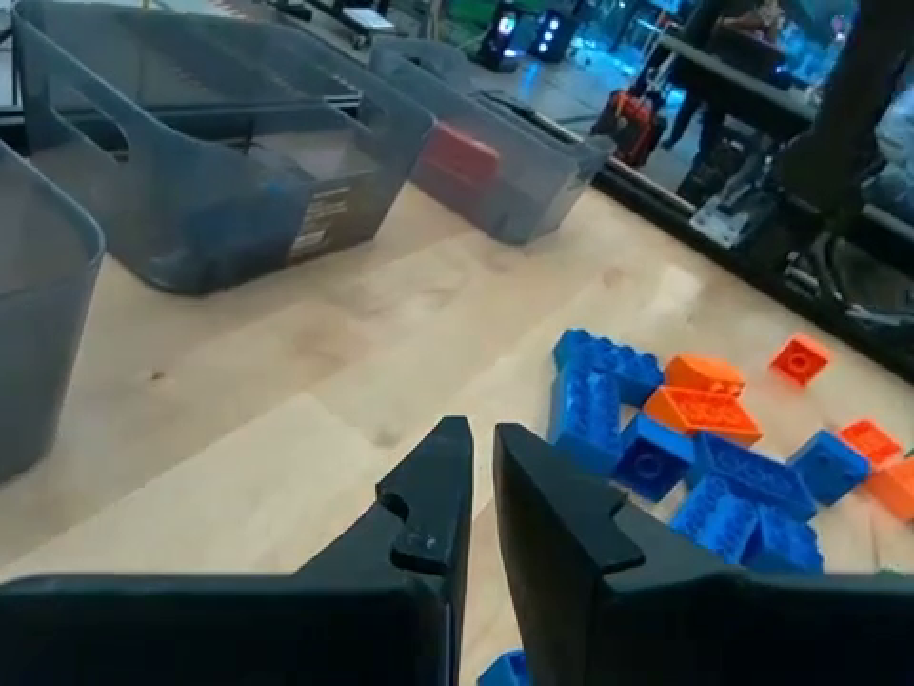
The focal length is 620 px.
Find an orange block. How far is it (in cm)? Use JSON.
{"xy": [692, 410], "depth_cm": 35.4}
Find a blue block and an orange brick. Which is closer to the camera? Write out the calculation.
Blue block: at (657, 450), depth ~ 30.5 cm
Orange brick: at (709, 374), depth ~ 38.2 cm
Comparison: 30.5 < 38.2
Closer to the camera: blue block
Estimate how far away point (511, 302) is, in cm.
42.3
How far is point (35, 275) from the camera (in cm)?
20.5
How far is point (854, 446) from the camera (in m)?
0.402
